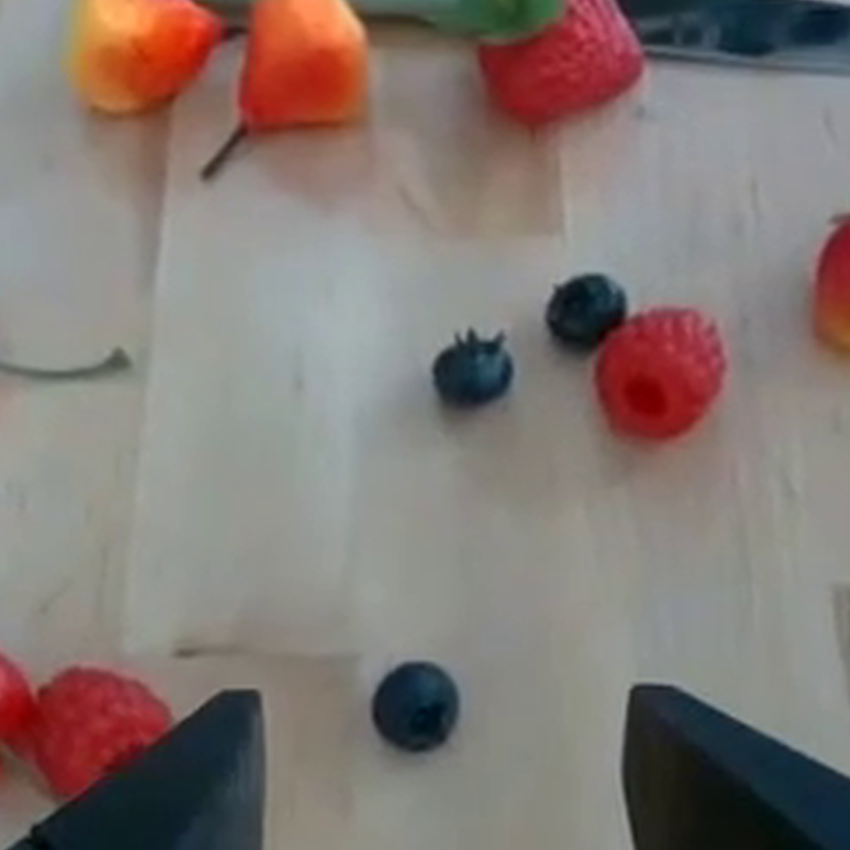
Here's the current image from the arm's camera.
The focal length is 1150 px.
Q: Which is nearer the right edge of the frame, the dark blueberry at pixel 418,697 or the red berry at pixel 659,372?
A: The red berry
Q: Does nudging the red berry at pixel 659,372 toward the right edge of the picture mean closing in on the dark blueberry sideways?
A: No
